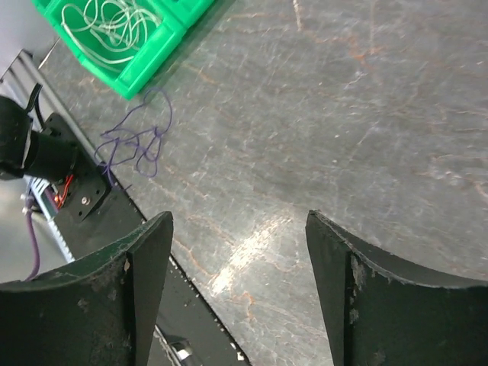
Estimate the straight-line distance from the gripper tips to the green tray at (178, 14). [cm] Answer in JSON. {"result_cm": 32.0}
